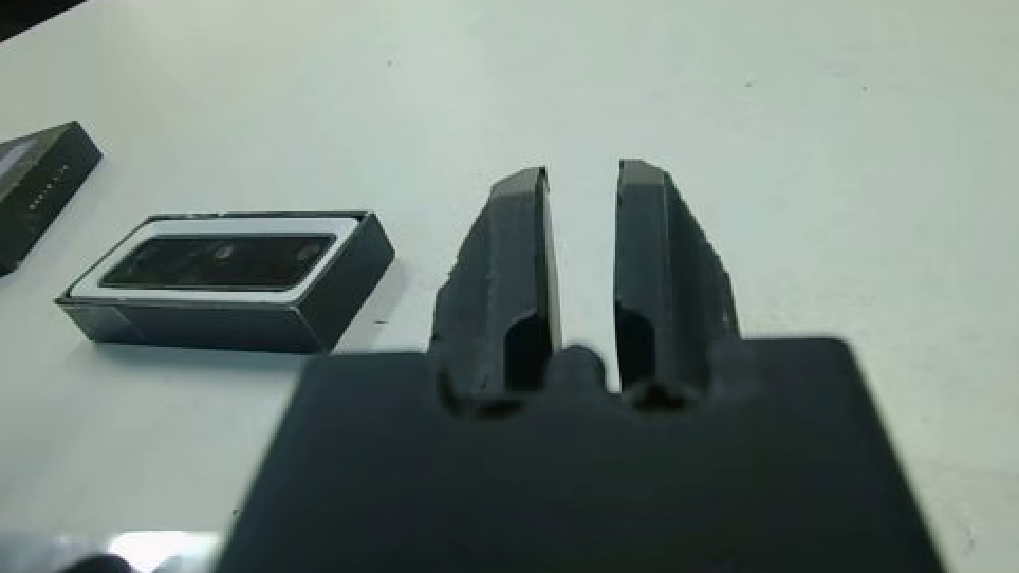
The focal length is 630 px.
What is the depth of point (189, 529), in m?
0.16
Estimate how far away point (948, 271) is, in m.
0.18
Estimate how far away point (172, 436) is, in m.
0.18
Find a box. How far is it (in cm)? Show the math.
Position in the image: (144, 292)
Opposite edges: (75, 282), (377, 282)
Size in pixels = 377 - 75 = 302 px
Physical size: about 11.2 cm
Depth = focal length * physical size / size in pixels = 630 * 11.2 / 302 = 23.4 cm
